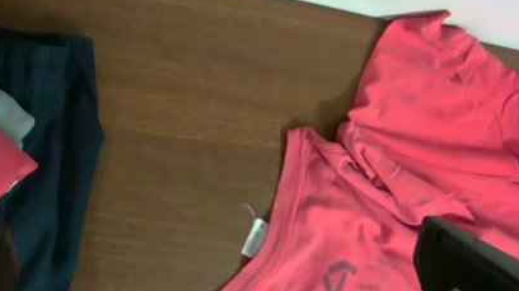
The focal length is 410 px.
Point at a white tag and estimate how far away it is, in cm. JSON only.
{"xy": [258, 231], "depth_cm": 35.2}
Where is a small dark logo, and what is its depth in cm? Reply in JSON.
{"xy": [335, 278], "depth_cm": 35.8}
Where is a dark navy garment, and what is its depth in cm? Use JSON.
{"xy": [34, 64], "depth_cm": 28.5}
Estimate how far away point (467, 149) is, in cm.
40.8
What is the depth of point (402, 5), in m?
0.387
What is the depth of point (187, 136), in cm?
35.2
